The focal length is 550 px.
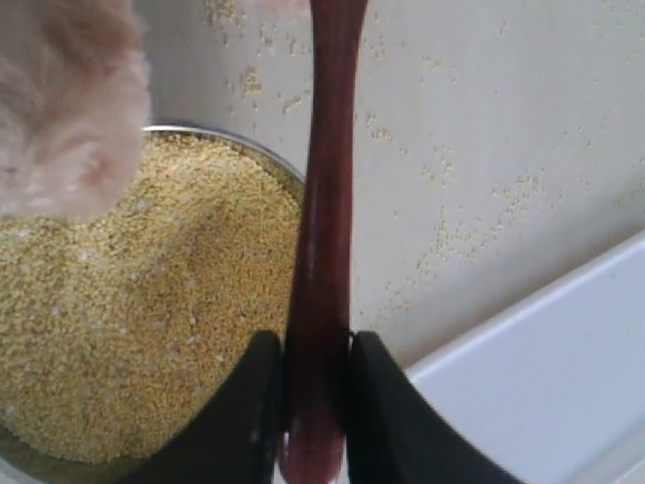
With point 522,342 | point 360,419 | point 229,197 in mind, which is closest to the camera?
point 360,419

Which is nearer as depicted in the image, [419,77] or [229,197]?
[229,197]

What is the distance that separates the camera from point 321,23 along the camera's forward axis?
11.4cm

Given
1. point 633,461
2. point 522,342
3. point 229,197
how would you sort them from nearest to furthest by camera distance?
1. point 229,197
2. point 522,342
3. point 633,461

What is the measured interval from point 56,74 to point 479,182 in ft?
0.85

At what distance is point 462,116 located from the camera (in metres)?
0.30

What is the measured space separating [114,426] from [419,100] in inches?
8.15

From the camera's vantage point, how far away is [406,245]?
0.31m

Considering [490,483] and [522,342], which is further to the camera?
[522,342]

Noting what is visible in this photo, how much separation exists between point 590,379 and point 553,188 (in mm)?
154

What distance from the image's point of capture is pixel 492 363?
35.7 cm

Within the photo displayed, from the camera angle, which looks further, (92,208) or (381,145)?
(381,145)

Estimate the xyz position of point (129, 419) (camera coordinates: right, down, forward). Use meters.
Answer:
(-0.074, 0.068, 0.213)

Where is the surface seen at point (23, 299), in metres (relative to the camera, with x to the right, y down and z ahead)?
(-0.101, 0.019, 0.187)

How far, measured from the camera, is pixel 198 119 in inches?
9.38

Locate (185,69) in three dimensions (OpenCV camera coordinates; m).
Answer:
(-0.058, -0.073, 0.231)

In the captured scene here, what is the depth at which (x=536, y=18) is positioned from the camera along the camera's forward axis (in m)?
0.30

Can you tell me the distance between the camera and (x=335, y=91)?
0.11 m

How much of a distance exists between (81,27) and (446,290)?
0.26 metres

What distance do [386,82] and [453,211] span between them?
0.281 ft

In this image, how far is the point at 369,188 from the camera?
11.25 inches

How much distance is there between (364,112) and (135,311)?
0.14 meters

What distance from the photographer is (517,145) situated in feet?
1.05
